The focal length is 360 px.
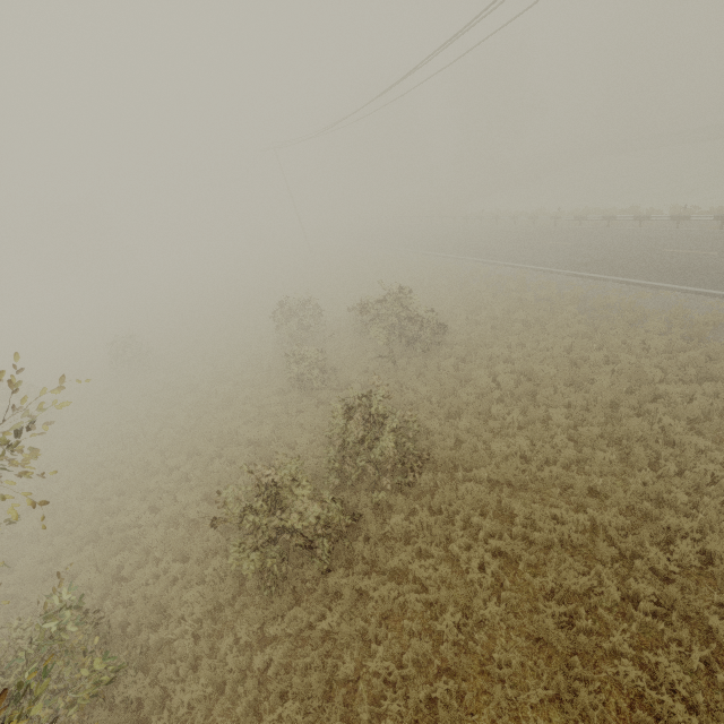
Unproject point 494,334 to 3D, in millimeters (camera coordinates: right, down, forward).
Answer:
(6110, -1274, 16641)

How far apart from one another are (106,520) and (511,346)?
55.0 ft

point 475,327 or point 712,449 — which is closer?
point 712,449

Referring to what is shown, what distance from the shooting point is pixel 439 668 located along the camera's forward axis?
22.8 ft

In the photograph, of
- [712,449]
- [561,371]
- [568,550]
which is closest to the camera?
[568,550]

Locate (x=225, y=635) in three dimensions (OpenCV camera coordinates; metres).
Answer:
(-3.18, 6.37, 8.44)

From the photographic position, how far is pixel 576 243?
896 inches

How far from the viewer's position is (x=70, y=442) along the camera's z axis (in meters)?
18.6

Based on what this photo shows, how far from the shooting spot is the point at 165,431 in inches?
647

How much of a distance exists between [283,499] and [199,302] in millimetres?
32548

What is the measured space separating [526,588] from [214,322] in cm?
2755

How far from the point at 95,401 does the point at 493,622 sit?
2399 centimetres

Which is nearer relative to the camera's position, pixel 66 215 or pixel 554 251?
pixel 554 251

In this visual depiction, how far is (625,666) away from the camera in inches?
242

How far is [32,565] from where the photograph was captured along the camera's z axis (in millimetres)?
11867

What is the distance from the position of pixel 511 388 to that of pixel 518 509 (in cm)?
502

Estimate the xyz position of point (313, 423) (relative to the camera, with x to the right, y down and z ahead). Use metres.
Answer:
(-1.88, 2.41, 14.16)

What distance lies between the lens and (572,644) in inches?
257

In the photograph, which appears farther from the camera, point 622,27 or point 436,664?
point 622,27

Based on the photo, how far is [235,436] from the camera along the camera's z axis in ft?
50.4

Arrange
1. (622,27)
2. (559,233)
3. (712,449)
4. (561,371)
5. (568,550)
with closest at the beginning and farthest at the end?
(568,550), (712,449), (561,371), (559,233), (622,27)

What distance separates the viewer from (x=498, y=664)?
6.73 metres
